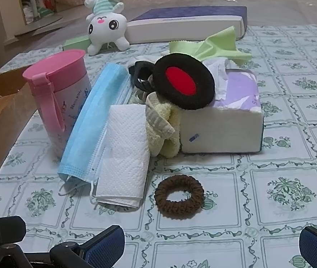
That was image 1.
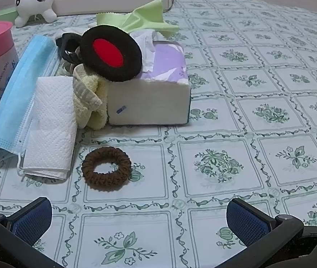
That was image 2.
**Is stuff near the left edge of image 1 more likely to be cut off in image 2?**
yes

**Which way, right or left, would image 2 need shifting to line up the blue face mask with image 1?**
right

